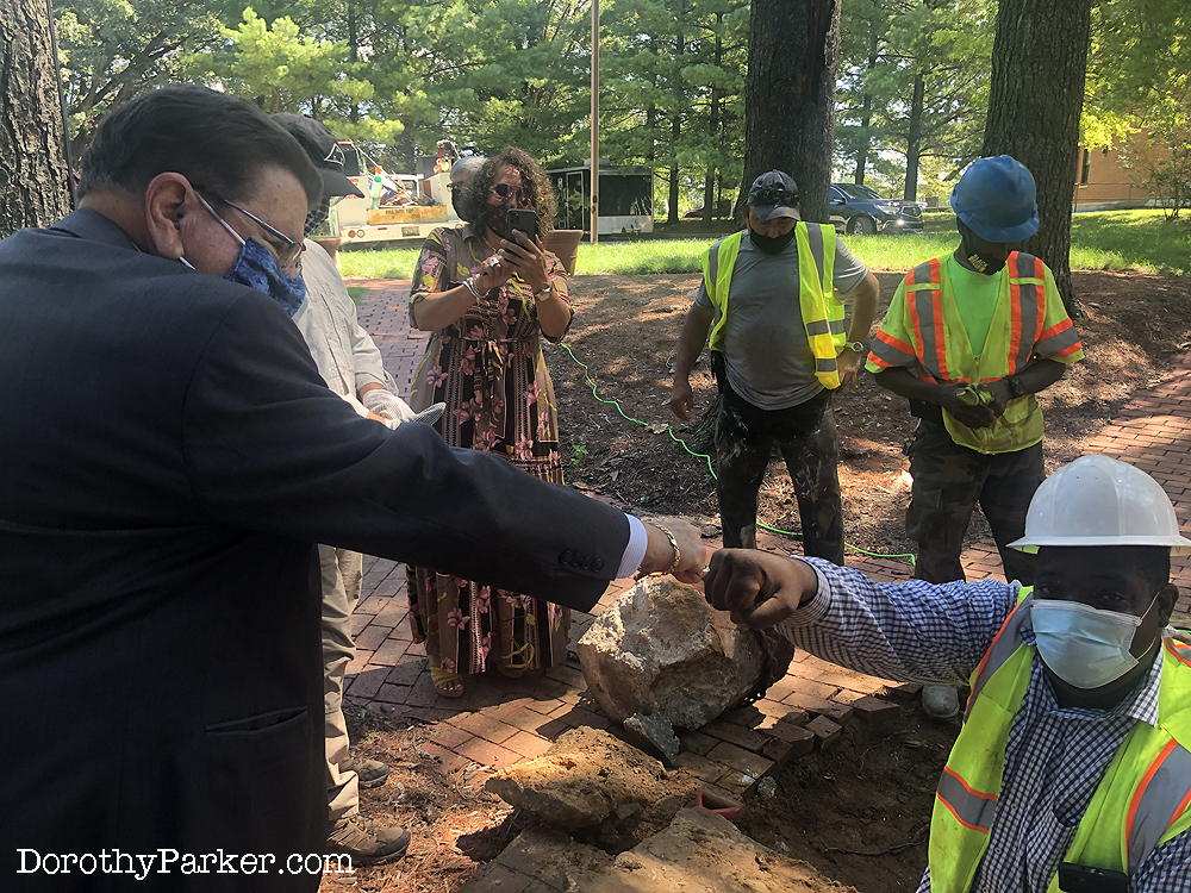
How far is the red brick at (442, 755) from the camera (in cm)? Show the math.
Endpoints: (416, 748), (471, 762)
Actual span ≈ 22.2 cm
Span in the image = √((471 − 416)² + (762 − 748)²) = 57 px
Focal length ≈ 890 px
Distance from the camera = focal length × actual span ÷ span in the image = 890 × 22.2 ÷ 57 = 346.6 cm
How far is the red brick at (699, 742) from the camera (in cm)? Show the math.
Endpoints: (679, 736), (720, 741)
Actual span ≈ 15.9 cm
Span in the image = √((720 − 679)² + (741 − 736)²) = 41 px
Distance from the camera = focal length × actual span ÷ span in the image = 890 × 15.9 ÷ 41 = 345.1 cm
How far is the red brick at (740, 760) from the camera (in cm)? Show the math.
Endpoints: (713, 747), (768, 771)
Actual span ≈ 22.9 cm
Span in the image = √((768 − 713)² + (771 − 747)²) = 60 px
Distance from the camera = focal length × actual span ÷ span in the image = 890 × 22.9 ÷ 60 = 339.7 cm
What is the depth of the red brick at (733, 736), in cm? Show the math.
Endpoints: (707, 723), (764, 745)
Actual span ≈ 24.3 cm
Span in the image = √((764 − 707)² + (745 − 723)²) = 61 px
Distance from the camera = focal length × actual span ÷ span in the image = 890 × 24.3 ÷ 61 = 354.5 cm
